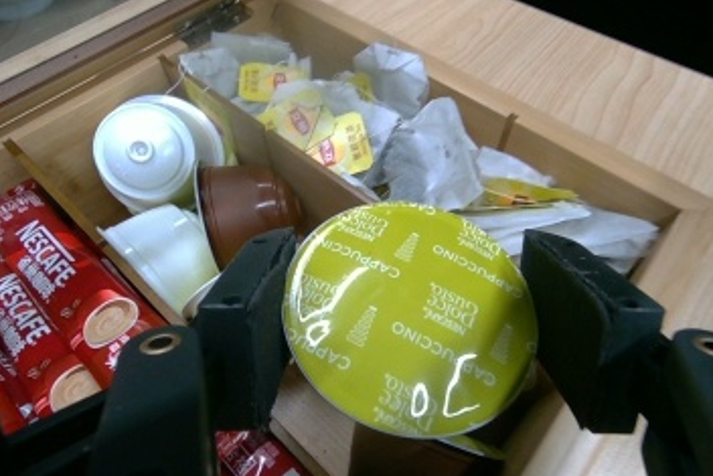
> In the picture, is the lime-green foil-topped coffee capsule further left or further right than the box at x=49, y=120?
right
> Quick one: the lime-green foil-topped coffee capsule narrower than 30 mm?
No.
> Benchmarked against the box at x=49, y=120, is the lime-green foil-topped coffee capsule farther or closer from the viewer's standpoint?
closer
